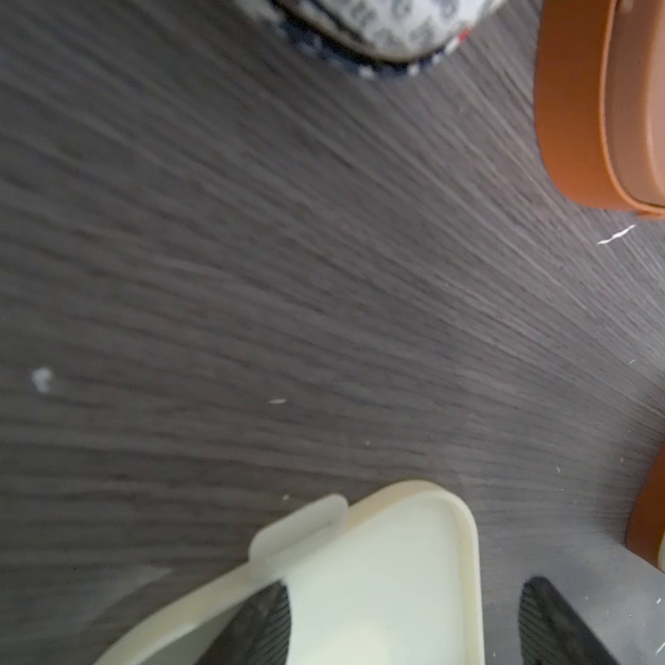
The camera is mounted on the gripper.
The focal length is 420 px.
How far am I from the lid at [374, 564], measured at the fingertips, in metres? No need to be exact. 0.02 m
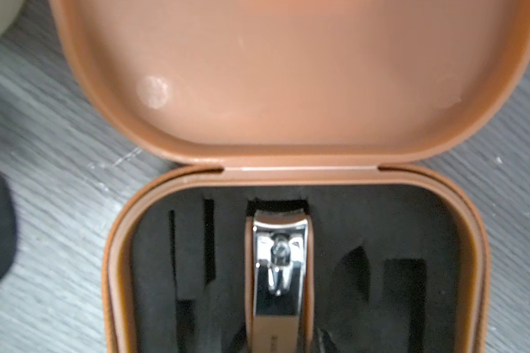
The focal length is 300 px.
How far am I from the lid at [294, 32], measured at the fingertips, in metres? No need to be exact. 0.08 m
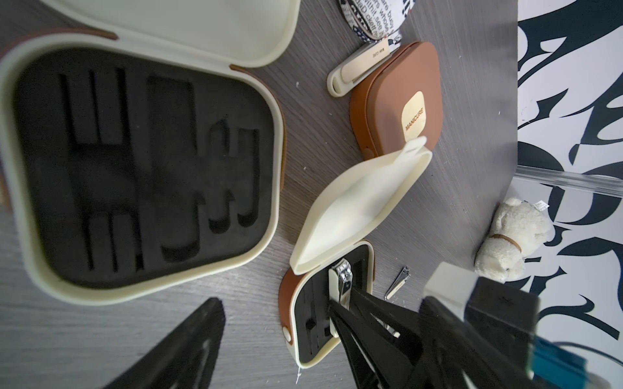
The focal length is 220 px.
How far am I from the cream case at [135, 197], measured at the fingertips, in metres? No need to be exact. 0.10 m
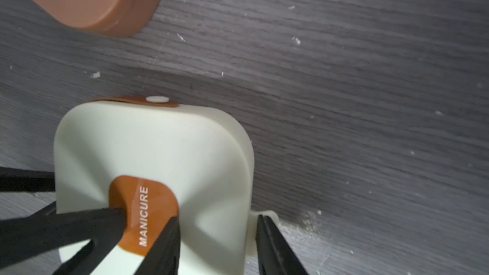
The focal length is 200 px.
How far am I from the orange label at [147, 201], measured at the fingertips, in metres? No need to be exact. 0.04 m
